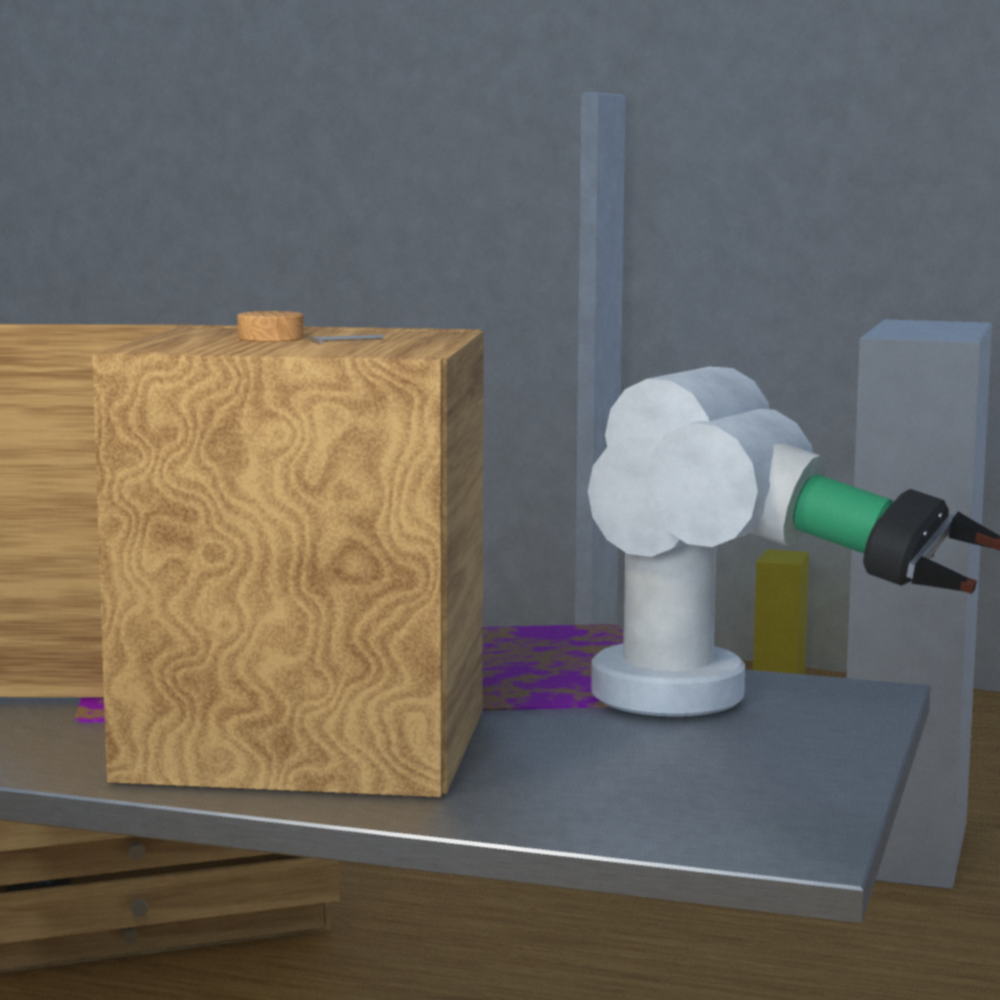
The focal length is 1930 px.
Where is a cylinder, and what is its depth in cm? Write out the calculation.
Location: (270, 326)
Opposite edges: (238, 326), (303, 326)
Size in the image = 303 - 238 = 65 px
Actual size ≈ 5.3 cm
Depth = focal length × actual size / size in the image = 1930 × 5.3 / 65 = 157.4 cm
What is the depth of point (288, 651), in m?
1.51
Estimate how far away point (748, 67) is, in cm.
474.8
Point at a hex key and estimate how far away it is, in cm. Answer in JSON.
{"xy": [345, 338], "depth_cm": 158.7}
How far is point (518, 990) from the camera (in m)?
3.05
